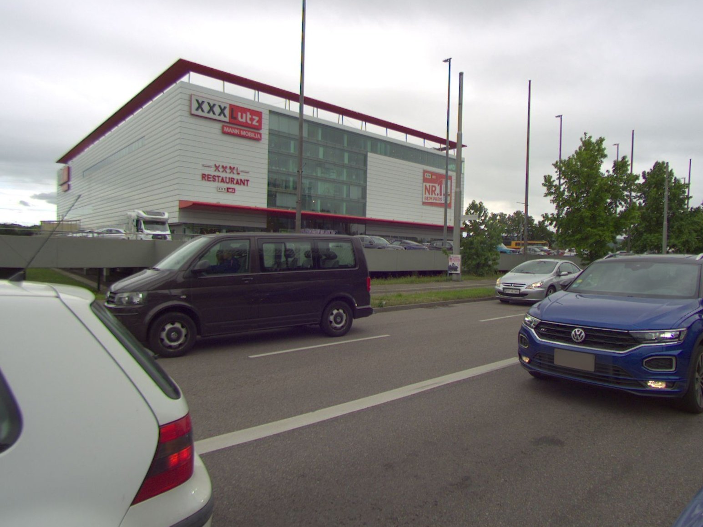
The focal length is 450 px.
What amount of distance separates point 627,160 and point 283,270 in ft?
108

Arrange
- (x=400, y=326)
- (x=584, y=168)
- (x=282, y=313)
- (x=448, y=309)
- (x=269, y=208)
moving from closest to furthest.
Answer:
1. (x=282, y=313)
2. (x=400, y=326)
3. (x=448, y=309)
4. (x=584, y=168)
5. (x=269, y=208)

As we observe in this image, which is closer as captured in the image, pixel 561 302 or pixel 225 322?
pixel 561 302

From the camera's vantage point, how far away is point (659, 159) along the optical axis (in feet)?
146

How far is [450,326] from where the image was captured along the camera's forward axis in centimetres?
969

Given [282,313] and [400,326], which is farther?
[400,326]

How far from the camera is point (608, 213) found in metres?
33.3

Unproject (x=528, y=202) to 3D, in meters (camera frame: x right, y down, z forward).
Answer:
(10.50, -3.49, 26.57)

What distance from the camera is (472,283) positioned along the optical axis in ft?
65.9

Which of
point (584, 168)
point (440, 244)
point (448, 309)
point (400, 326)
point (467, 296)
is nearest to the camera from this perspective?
point (400, 326)

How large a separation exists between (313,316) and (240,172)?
7305 centimetres

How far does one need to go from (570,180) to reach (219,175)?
185 feet

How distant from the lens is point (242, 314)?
24.7ft

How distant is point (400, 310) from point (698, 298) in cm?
818

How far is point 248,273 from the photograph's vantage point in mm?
7634

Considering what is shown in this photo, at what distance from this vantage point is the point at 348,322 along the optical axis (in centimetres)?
881

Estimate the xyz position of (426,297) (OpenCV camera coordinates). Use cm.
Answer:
(236, 104, 1419)

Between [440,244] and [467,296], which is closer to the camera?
[467,296]

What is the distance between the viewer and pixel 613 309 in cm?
462

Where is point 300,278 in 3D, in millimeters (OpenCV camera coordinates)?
(-917, 275, 8211)

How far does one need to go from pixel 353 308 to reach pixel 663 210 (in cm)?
4650

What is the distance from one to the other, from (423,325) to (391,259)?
17091 millimetres

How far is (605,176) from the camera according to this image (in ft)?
107
